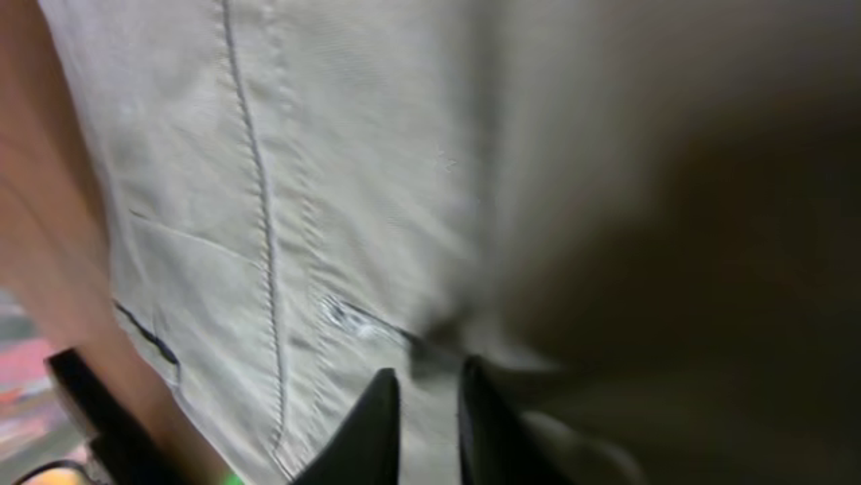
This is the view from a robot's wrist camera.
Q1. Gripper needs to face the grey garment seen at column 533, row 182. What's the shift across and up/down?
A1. Shift it 0.017m to the right and 0.050m up.

